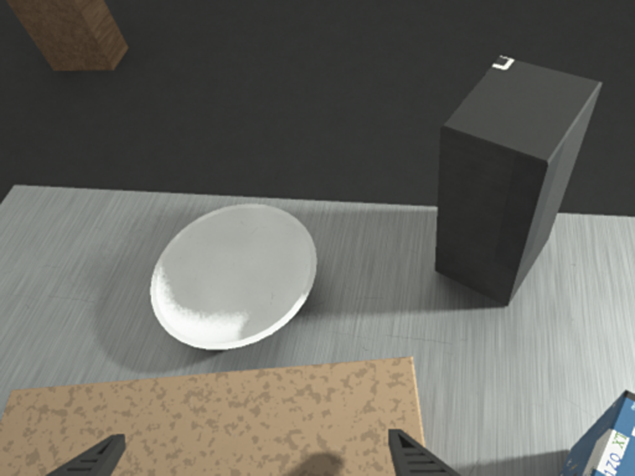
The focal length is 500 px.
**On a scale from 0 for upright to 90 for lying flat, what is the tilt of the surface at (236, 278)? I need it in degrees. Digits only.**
90

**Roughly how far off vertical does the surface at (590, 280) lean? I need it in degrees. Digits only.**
90

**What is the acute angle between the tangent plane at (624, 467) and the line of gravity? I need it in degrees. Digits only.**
90

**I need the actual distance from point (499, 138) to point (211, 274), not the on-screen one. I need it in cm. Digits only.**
17.0

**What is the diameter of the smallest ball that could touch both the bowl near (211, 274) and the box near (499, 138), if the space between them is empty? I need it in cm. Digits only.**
5.9

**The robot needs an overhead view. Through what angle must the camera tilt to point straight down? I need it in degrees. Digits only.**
37

